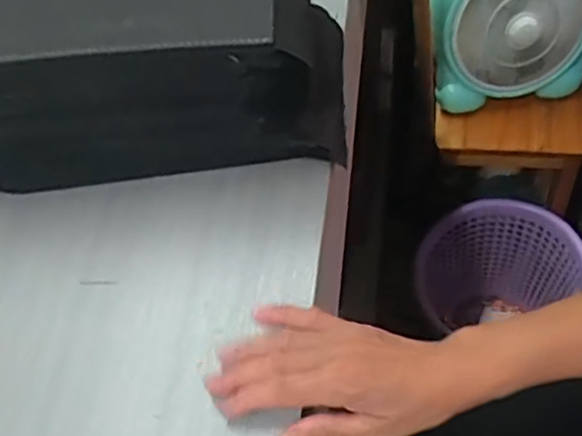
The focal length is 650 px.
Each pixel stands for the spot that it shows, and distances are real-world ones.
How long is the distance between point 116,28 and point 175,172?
0.112 metres

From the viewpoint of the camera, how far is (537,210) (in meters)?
1.003

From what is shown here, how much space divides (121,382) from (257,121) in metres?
0.211

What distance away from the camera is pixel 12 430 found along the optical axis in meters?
0.458

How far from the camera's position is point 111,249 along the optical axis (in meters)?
0.521

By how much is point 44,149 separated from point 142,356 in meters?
0.174

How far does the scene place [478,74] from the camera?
2.983ft

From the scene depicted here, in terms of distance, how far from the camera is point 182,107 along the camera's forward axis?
1.620 feet

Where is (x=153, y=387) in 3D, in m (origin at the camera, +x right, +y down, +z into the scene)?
(-0.093, 0.118, 0.455)

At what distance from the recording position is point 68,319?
1.641ft

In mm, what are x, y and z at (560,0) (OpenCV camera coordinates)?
(345, -276, 830)

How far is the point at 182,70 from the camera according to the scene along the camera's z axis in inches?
18.37

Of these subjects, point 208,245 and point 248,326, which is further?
point 208,245

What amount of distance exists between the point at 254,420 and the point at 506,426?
20.7 centimetres

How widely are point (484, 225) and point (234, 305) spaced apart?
2.265 ft

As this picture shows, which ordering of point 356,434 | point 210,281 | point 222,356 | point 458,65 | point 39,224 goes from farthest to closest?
point 458,65 > point 39,224 > point 210,281 > point 222,356 > point 356,434

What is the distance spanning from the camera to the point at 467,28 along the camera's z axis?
88.1 cm

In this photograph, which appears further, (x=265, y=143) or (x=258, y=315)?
(x=265, y=143)

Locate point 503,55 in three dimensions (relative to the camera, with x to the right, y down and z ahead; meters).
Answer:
(0.293, -0.219, 0.890)

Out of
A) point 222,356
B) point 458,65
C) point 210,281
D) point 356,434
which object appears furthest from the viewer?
point 458,65

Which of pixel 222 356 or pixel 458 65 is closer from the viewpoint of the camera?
pixel 222 356

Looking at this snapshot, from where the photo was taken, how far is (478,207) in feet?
3.355

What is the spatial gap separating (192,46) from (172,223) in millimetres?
136
